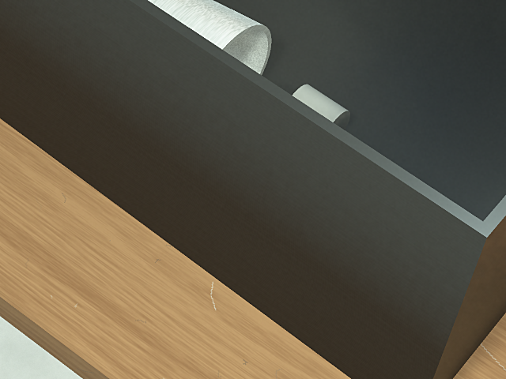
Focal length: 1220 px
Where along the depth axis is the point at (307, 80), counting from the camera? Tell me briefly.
About 68.8 centimetres from the camera.
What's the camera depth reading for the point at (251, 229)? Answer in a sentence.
The point at (251, 229) sits about 55.4 centimetres away.
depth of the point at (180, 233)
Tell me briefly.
Approximately 60.9 centimetres.
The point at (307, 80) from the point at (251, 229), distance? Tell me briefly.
15.8 centimetres
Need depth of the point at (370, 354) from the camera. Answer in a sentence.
I'd say 55.9 centimetres.
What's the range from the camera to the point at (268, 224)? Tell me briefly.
Depth: 54.1 centimetres.
